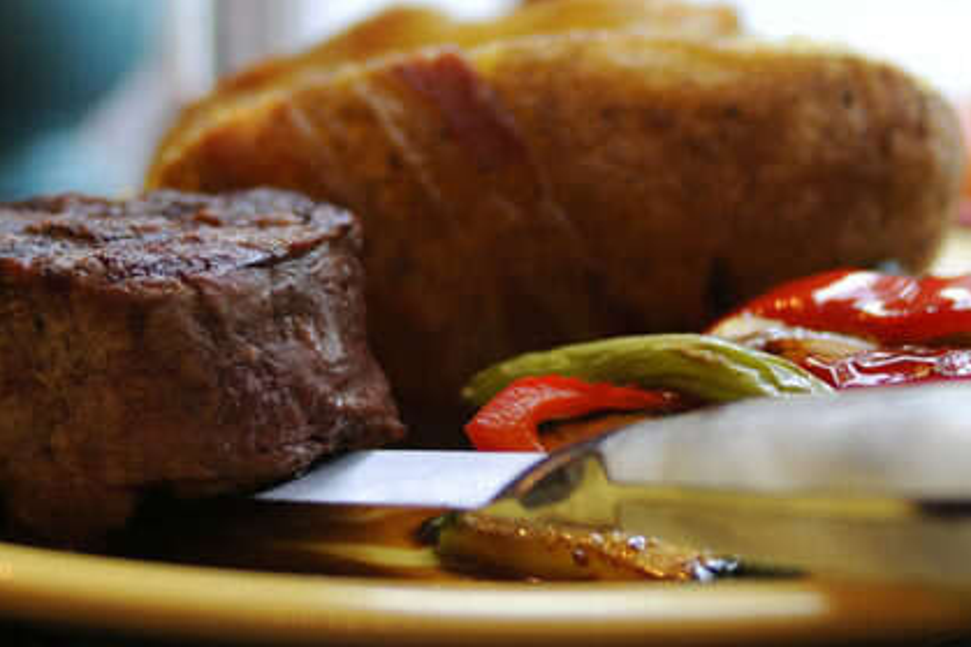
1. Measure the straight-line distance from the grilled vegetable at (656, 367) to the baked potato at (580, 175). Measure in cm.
Approximately 5.7 centimeters
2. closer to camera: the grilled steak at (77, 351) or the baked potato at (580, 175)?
The grilled steak
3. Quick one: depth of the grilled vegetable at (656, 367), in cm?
Approximately 43.8 centimeters
